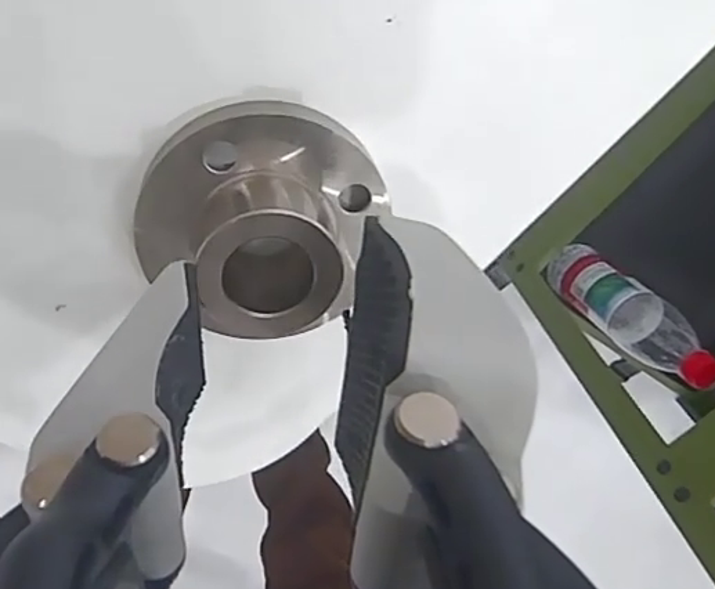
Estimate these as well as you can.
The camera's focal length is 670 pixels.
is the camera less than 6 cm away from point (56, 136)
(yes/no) no
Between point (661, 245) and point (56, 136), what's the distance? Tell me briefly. My estimate is 78.6 cm.
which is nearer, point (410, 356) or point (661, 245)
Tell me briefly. Point (410, 356) is closer.
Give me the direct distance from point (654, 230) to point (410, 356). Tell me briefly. Around 76.7 cm.
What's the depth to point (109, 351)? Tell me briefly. Estimated at 9.8 cm.
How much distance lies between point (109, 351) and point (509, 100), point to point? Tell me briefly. approx 9.6 cm
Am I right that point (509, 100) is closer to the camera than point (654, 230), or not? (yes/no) yes
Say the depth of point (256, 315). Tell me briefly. Roughly 13.1 cm from the viewpoint.
